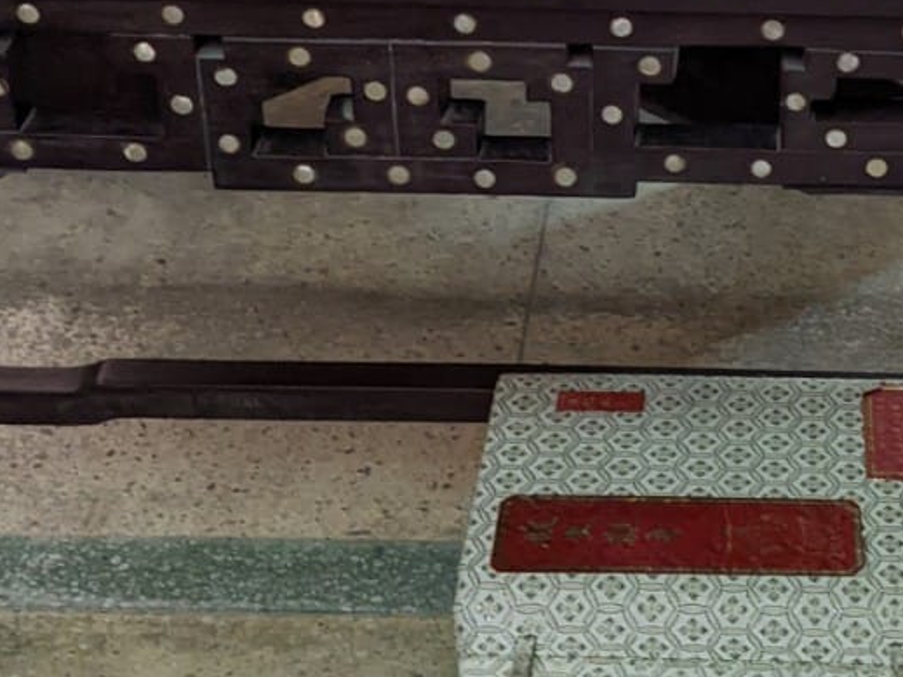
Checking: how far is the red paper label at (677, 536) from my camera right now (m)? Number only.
1.74
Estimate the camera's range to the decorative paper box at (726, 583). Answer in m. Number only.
1.70
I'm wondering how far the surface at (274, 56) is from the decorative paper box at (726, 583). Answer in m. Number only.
0.41
